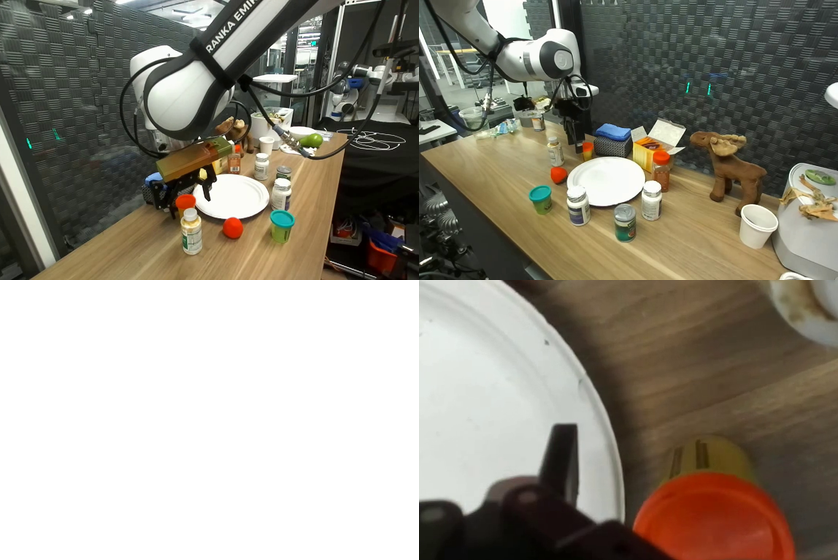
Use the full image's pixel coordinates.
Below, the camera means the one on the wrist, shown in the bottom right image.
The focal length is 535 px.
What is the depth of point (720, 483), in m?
0.161
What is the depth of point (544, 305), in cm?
21.1
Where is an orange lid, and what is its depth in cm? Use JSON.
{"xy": [715, 523], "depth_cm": 16.1}
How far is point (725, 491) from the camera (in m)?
0.160
